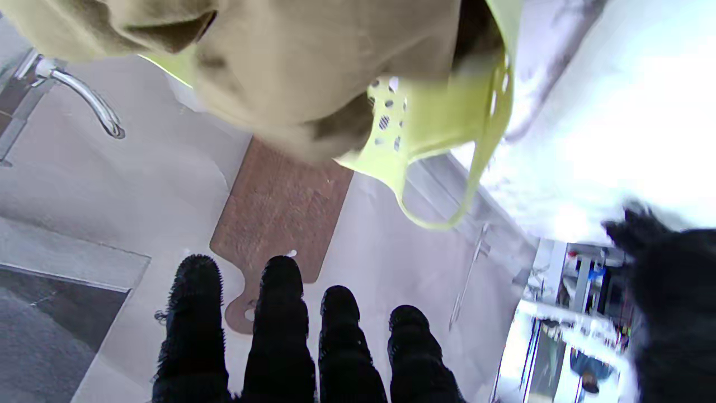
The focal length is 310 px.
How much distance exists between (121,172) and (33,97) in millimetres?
71

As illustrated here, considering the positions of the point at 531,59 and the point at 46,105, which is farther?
the point at 531,59

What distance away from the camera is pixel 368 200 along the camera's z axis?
0.47 m

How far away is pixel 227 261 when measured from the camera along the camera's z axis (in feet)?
1.03

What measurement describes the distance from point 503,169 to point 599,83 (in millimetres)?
255

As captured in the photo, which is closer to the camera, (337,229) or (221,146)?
(221,146)

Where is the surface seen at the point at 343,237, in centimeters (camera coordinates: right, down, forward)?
(-0.9, 4.6, 43.7)

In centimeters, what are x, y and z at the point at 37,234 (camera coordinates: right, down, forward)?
(-21.8, 2.0, 20.9)

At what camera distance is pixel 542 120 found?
40.2 centimetres

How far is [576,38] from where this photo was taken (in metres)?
0.28

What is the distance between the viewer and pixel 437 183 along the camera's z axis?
631 mm

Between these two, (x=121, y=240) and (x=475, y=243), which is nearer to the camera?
(x=121, y=240)

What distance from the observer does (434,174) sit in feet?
2.04

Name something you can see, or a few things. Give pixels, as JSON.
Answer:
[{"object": "tan pillowcase", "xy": [313, 73]}]

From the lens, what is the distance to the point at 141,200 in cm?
25.6

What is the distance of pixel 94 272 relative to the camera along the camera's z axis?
0.764 feet

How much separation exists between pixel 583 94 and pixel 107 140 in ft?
1.54

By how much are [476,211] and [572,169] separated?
11.66 inches
